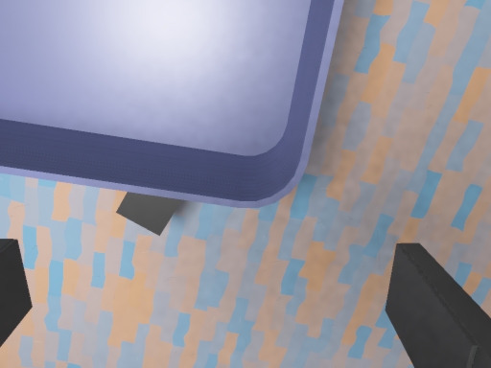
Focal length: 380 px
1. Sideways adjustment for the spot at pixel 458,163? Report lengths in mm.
150 millimeters to the right, roughly.
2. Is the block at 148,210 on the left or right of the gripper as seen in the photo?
Left.
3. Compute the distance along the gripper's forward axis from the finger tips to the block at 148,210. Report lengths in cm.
11.6 centimeters along the approach axis.
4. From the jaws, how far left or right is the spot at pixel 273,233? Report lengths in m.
I'd say 0.031 meters to the right.
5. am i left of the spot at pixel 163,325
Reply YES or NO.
NO
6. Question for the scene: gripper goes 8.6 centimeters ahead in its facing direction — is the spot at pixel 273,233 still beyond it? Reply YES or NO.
YES
